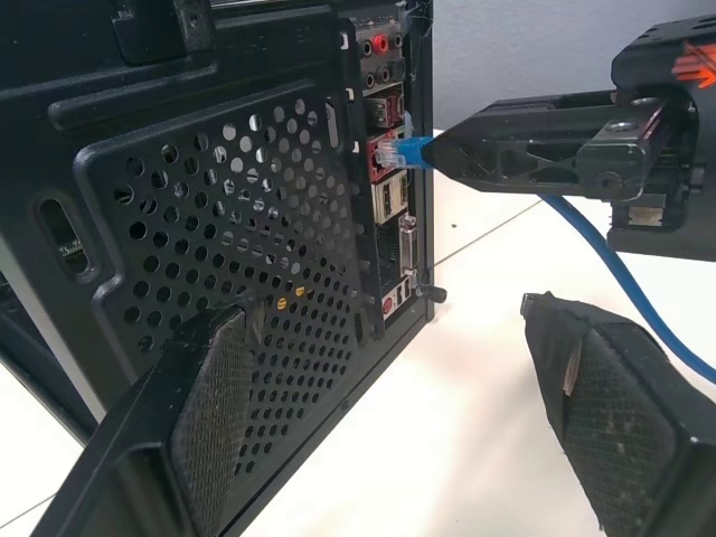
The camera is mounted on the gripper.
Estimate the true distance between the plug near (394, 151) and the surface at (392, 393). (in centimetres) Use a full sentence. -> Between the plug near (394, 151) and the surface at (392, 393), the distance is 13.2 centimetres.
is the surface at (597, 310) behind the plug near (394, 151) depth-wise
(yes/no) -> no
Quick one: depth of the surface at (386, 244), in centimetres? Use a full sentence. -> The range from the camera to the surface at (386, 244) is 22.9 centimetres.
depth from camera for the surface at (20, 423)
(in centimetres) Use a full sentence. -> The surface at (20, 423) sits 25.8 centimetres from the camera.
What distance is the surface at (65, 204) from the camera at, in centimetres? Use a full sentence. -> Looking through the camera, the surface at (65, 204) is about 10.5 centimetres away.
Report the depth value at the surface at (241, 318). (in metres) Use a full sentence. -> The distance from the camera to the surface at (241, 318) is 0.093 metres.
